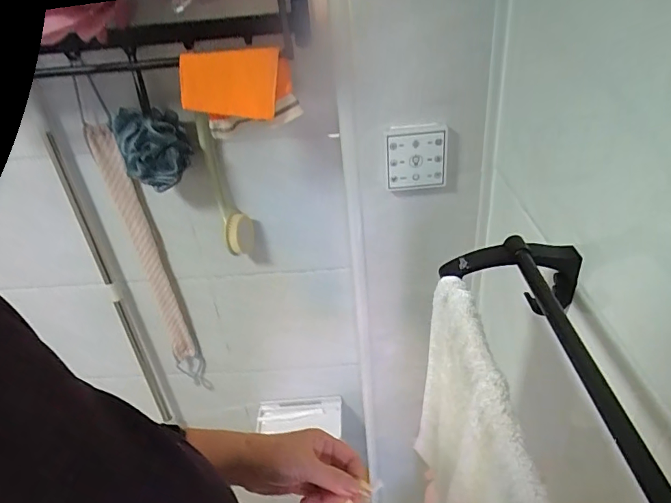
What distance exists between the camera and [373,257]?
746 mm

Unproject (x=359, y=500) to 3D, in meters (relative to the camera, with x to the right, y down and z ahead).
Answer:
(0.024, 0.246, 0.466)

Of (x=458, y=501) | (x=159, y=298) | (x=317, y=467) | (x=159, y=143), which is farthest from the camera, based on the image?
(x=159, y=298)

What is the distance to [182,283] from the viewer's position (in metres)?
1.02

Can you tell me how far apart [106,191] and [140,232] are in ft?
0.34

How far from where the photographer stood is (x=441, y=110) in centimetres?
77.2

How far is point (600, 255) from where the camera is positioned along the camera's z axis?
430mm

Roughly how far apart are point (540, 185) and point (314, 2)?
423mm

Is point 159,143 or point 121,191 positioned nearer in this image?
point 159,143

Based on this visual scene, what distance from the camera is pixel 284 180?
0.89 m

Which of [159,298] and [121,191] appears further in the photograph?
[159,298]

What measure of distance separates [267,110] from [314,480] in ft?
1.45

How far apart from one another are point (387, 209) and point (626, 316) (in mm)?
340

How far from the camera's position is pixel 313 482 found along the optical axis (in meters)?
0.46

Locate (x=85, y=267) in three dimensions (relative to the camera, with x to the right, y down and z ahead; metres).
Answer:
(-0.513, 0.033, 0.967)

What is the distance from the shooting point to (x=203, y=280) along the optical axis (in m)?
1.01

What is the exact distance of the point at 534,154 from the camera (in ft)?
2.19

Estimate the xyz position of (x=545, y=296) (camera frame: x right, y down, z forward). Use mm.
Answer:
(171, 37, 384)

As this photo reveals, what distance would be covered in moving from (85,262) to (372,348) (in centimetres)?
60.7

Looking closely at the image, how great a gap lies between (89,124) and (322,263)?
19.70 inches

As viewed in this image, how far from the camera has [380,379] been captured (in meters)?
0.87

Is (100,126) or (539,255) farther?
(100,126)

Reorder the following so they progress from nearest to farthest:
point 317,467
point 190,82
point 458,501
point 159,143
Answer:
point 458,501 < point 317,467 < point 190,82 < point 159,143
